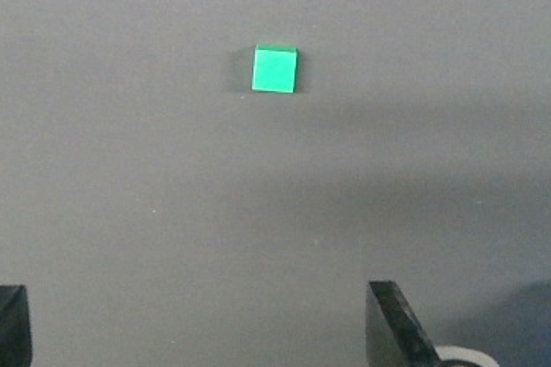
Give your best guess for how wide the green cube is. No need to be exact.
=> 0.04 m
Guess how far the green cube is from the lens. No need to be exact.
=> 0.50 m
